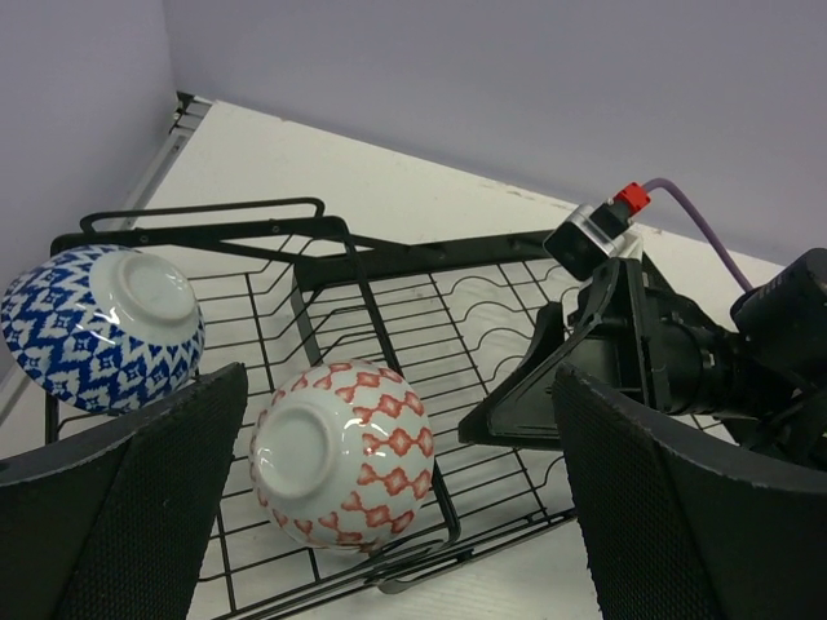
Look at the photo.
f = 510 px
The along-axis distance from the fingertips to the blue-and-white patterned bowl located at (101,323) works out to 9.7cm.
With the gripper as reference, the blue-and-white patterned bowl sits to the left.
